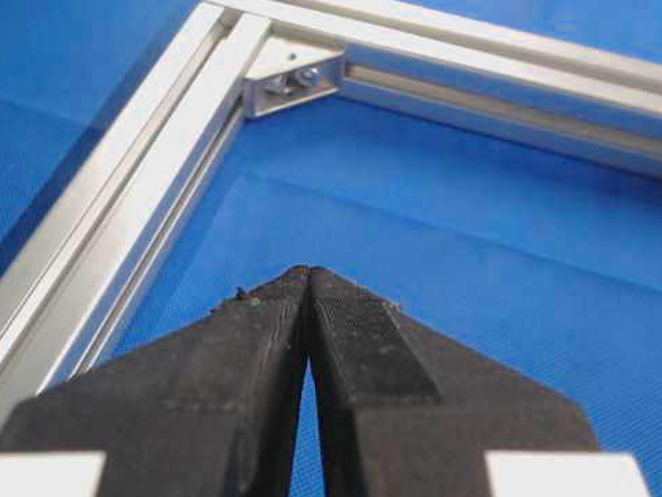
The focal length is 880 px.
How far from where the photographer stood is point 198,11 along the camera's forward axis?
0.383m

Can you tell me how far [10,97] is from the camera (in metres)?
0.379

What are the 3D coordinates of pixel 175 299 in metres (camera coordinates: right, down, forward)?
(-0.055, 0.018, 0.306)

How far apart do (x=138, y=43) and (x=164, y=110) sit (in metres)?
0.084

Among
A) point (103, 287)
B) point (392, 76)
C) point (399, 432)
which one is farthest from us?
point (392, 76)

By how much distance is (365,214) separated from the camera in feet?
1.121

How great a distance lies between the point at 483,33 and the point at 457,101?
3.1 centimetres

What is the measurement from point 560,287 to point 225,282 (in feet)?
0.401

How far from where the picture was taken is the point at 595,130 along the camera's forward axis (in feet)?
1.213

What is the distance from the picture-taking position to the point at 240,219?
1.100ft

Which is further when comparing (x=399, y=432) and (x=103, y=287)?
(x=103, y=287)

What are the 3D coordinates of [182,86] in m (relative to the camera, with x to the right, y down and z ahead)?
(-0.061, -0.067, 0.358)

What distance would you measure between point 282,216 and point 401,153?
6.3cm

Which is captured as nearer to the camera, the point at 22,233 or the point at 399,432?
the point at 399,432

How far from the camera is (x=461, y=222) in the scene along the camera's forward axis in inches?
13.50

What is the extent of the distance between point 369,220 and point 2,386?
5.93 inches

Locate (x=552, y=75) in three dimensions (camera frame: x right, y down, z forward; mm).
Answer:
(90, -71, 361)

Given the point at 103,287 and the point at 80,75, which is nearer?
the point at 103,287

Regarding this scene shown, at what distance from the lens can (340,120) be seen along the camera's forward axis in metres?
0.379

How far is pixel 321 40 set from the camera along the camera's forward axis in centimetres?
37.9

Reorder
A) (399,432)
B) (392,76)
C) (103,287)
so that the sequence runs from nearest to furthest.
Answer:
(399,432), (103,287), (392,76)

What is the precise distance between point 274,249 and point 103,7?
182mm

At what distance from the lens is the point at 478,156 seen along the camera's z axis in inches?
14.57
